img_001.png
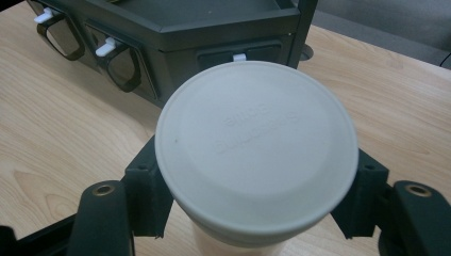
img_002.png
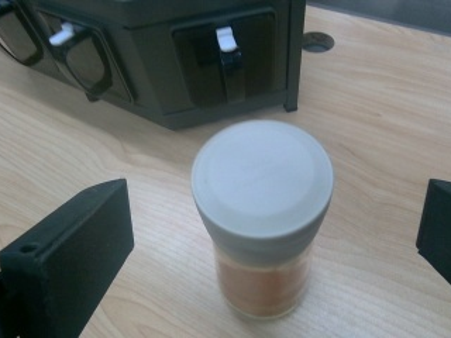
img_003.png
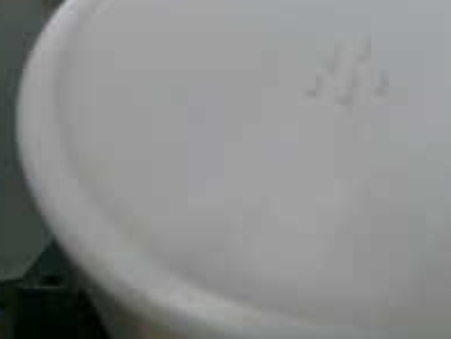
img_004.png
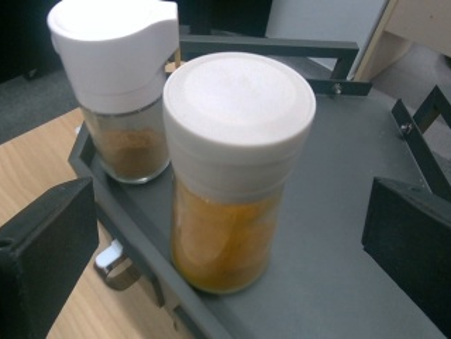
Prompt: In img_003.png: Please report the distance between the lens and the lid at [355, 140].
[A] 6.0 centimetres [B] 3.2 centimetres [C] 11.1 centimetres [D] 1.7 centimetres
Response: A

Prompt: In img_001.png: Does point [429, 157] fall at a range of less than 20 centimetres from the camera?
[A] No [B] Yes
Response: A

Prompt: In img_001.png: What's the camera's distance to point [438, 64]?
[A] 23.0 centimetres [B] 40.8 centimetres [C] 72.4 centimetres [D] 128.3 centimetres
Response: D

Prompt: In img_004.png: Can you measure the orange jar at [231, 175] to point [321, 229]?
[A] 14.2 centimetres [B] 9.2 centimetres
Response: A

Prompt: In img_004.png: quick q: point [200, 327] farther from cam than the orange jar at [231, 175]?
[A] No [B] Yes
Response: B

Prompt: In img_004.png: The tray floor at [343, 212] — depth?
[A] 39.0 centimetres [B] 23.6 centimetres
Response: B

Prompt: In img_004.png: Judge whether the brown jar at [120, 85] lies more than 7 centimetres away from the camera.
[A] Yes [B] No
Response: A

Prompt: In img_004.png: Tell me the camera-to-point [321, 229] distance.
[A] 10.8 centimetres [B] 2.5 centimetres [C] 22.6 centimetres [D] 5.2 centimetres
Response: C

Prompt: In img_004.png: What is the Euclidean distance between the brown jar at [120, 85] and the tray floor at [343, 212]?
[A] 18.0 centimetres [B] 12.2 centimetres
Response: A

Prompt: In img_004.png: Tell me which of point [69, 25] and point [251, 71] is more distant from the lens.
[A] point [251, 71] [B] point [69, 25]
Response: B

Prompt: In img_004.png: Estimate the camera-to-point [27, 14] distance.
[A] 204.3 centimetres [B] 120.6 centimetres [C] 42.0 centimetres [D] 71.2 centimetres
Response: B

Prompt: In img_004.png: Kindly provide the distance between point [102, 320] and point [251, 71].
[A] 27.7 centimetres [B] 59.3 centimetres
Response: A

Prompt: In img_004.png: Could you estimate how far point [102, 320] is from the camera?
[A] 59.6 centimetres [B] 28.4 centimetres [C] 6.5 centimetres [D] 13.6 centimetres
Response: B

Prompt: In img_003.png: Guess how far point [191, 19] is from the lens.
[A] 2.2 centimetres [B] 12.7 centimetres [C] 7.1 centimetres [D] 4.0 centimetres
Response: C

